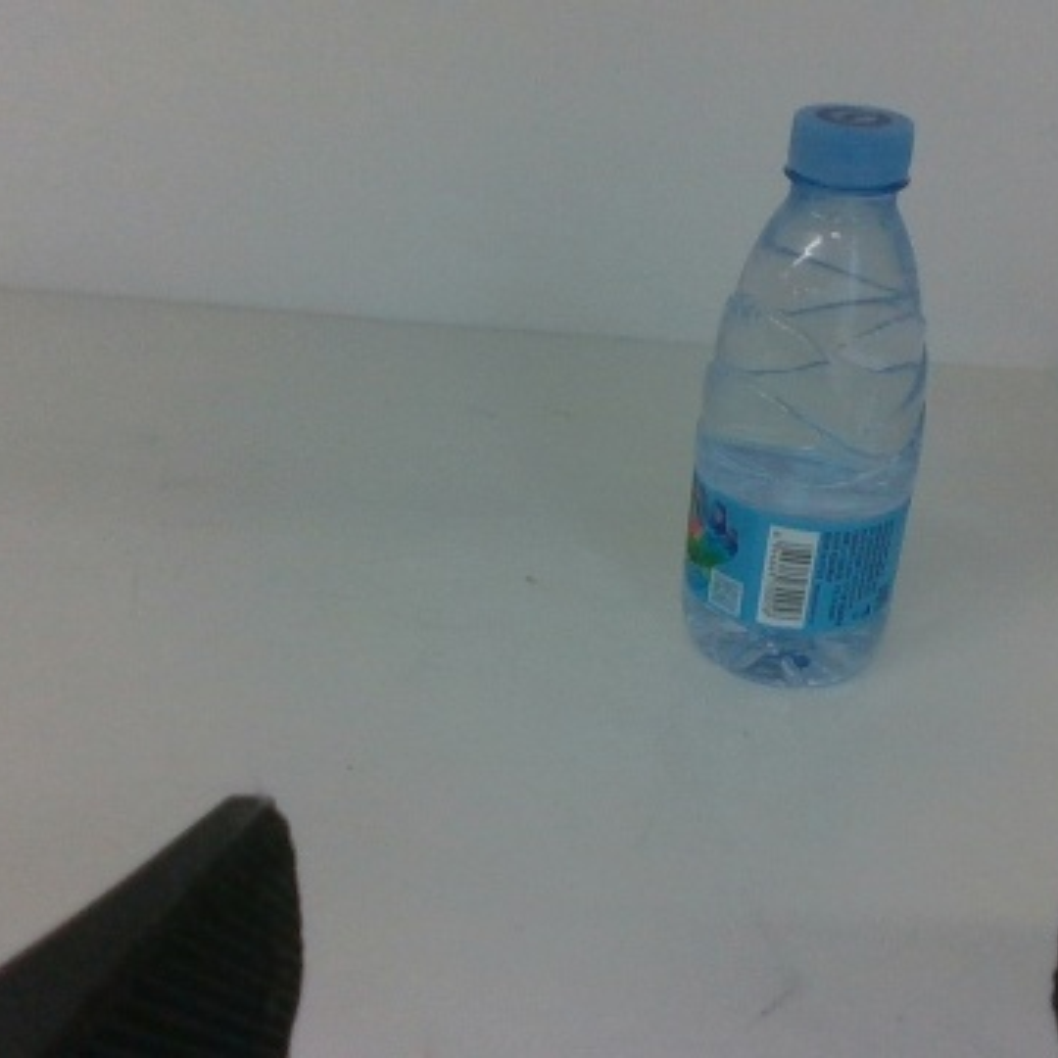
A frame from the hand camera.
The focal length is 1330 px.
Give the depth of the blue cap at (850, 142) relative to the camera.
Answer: Maybe 348 millimeters.
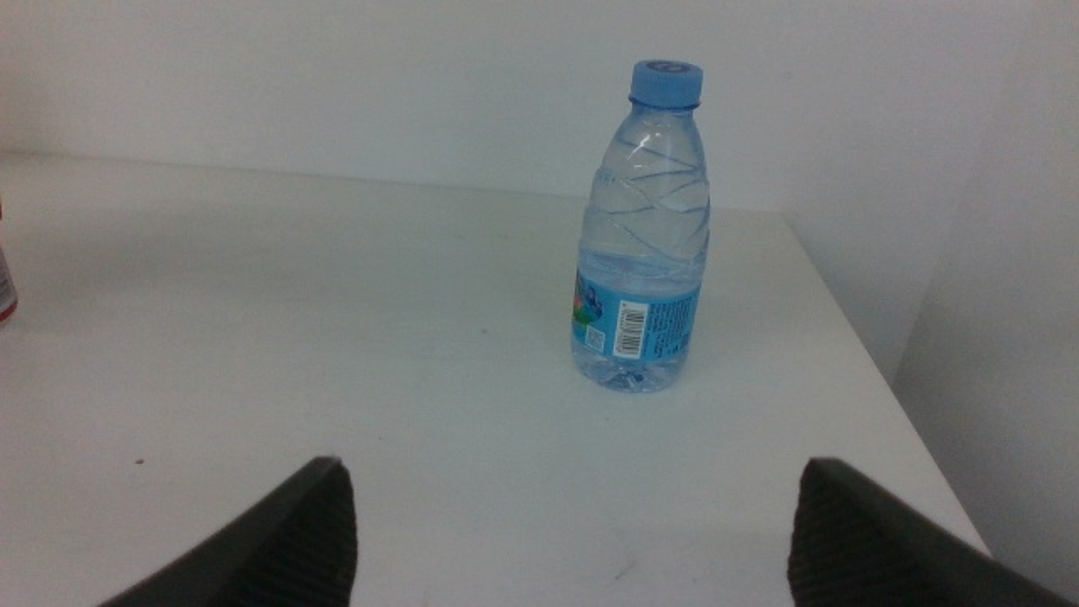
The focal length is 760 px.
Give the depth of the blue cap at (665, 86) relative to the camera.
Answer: Maybe 349 millimeters.
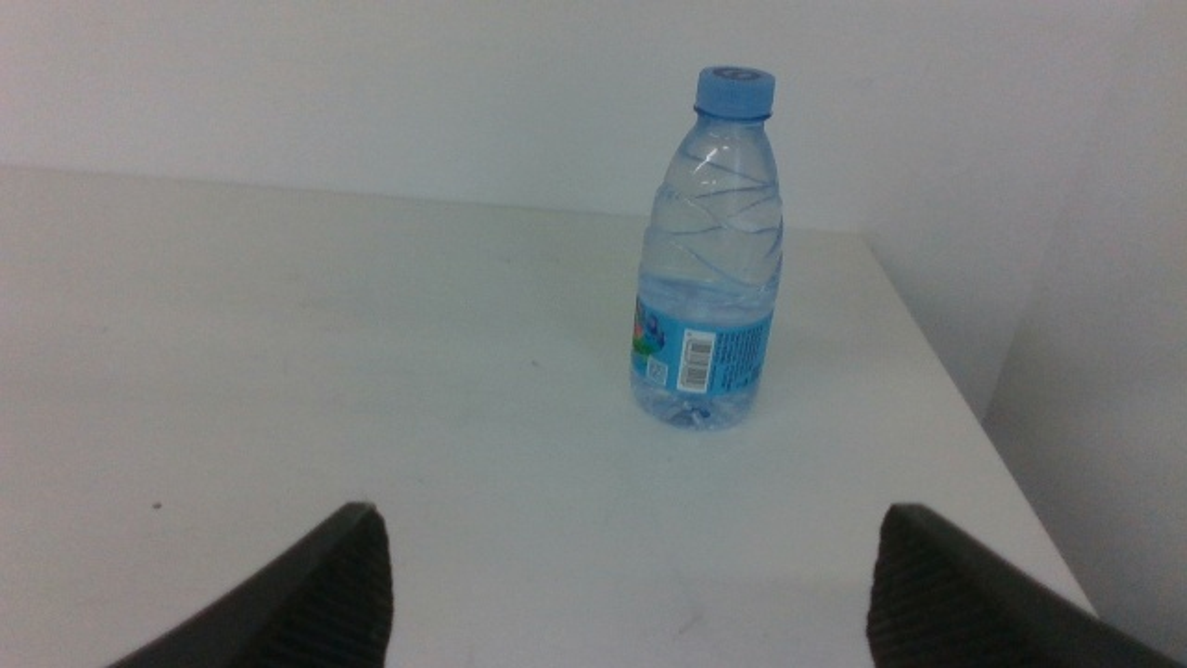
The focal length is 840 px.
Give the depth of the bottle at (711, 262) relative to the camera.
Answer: Maybe 373 millimeters.
